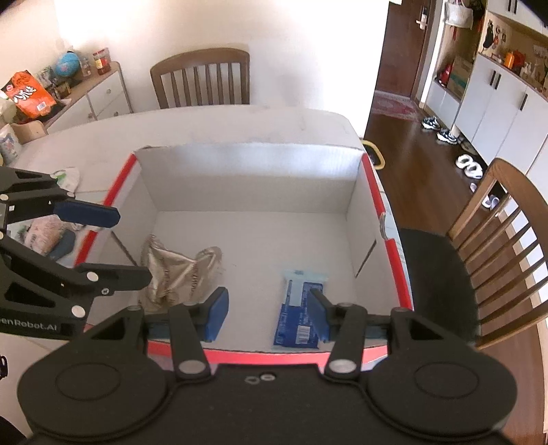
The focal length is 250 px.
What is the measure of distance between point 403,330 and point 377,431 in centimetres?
4.2

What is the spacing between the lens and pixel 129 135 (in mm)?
495

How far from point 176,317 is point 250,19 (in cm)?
117.9

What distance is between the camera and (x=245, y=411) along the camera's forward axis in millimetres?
43

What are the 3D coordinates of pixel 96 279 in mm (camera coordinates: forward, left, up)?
(111, 91, -24)

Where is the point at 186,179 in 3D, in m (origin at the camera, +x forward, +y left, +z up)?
(0.301, 0.101, 0.069)

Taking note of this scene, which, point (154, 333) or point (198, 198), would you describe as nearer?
point (154, 333)

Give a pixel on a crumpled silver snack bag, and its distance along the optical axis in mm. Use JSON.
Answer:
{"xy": [178, 270], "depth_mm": 241}

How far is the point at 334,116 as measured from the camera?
51.6 centimetres

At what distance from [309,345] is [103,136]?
0.64 metres

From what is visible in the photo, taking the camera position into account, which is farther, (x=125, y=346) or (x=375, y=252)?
(x=375, y=252)

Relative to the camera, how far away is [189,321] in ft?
0.27

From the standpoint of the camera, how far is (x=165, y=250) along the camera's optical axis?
0.25 meters

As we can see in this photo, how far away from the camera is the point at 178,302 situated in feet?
0.79

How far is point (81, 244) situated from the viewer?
1.048 feet

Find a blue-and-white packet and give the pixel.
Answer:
[301,308]

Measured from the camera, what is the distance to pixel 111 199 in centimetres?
22.9

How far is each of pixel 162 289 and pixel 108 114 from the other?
1.16 m

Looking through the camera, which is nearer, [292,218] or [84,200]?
[292,218]
